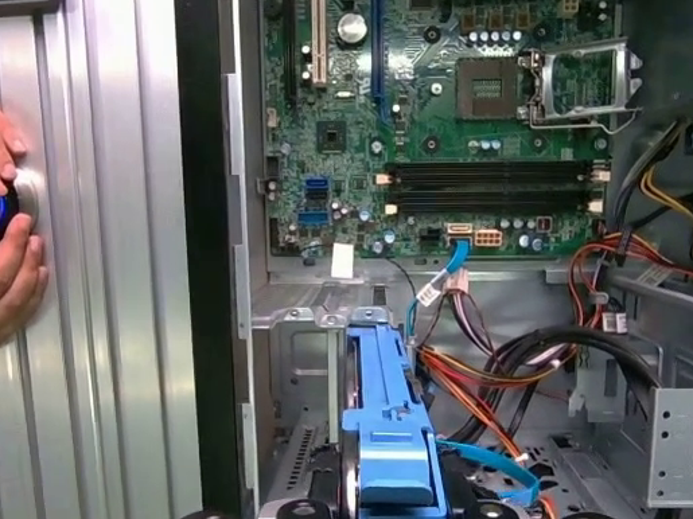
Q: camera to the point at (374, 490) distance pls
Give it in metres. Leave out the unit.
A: 0.120
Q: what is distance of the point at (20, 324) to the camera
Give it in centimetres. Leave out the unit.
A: 43.3
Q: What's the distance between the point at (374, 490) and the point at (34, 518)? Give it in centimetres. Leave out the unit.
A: 47.3
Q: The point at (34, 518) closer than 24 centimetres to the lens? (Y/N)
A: N.
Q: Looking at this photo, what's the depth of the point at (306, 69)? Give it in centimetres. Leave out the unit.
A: 38.5
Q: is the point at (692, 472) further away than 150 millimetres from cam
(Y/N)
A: Y.
